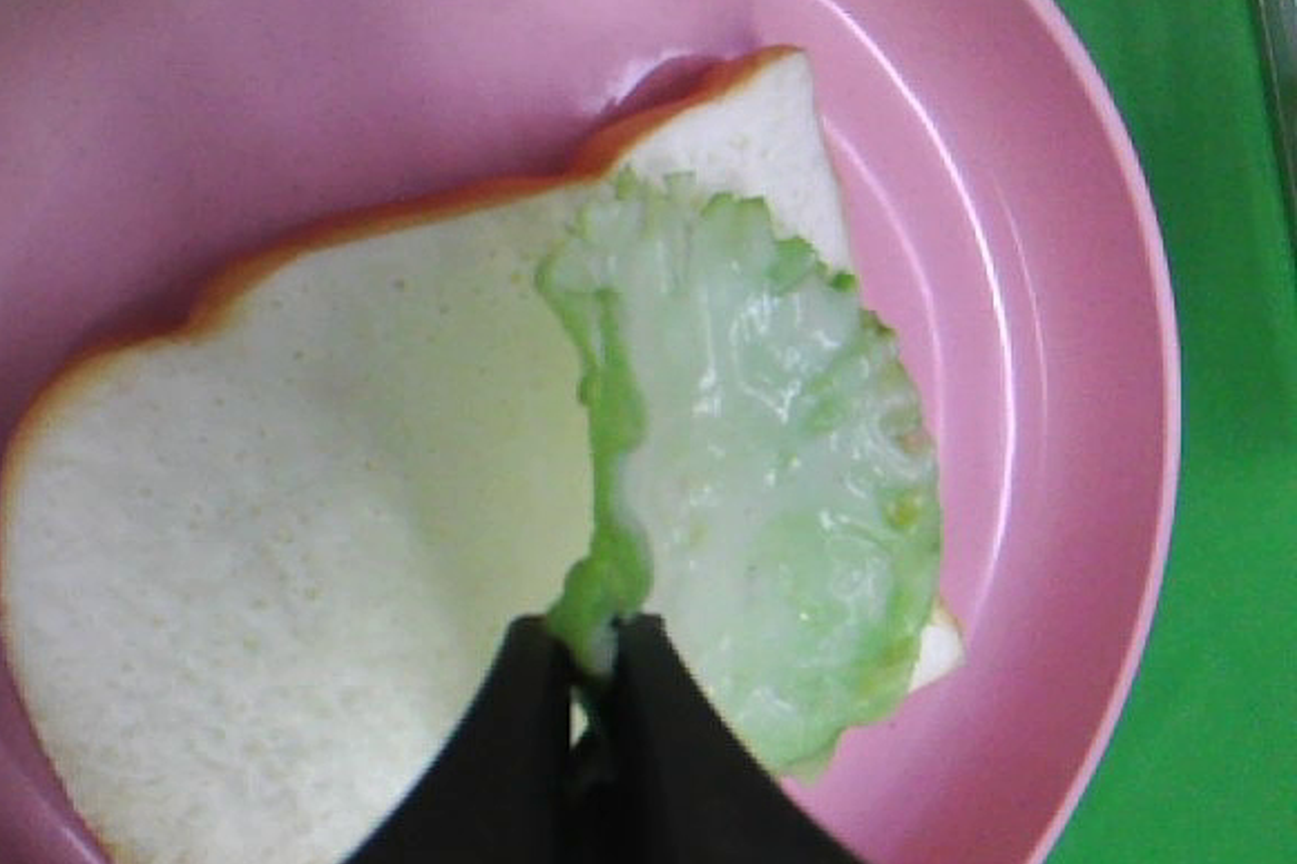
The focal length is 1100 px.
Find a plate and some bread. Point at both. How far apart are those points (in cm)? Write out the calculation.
Plate: pixel (139, 97), depth ~ 14.3 cm
Bread: pixel (282, 514), depth ~ 14.1 cm
Offset across the image ~ 5.7 cm
Depth offset = 14.3 - 14.1 = 0.2 cm
Straight-line distance = sqrt(offset across the image**2 + depth offset**2) = sqrt(5.7**2 + 0.2**2) = 5.7 cm
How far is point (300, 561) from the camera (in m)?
0.143
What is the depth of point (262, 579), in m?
0.142
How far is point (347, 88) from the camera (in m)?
0.157
